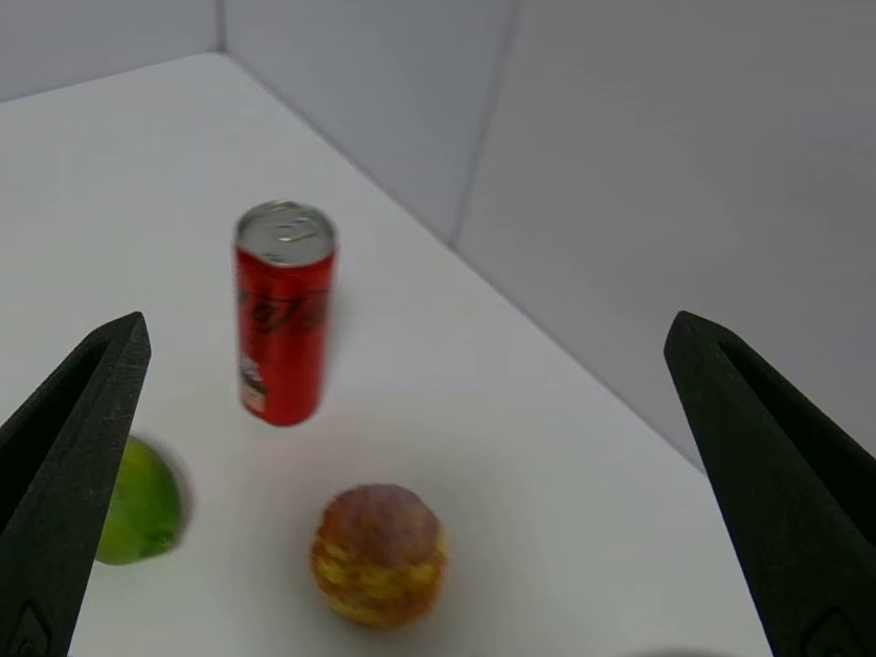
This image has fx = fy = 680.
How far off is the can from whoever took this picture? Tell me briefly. It's roughly 37.3 cm from the lens.
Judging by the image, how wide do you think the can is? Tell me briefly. It's about 5.2 cm across.
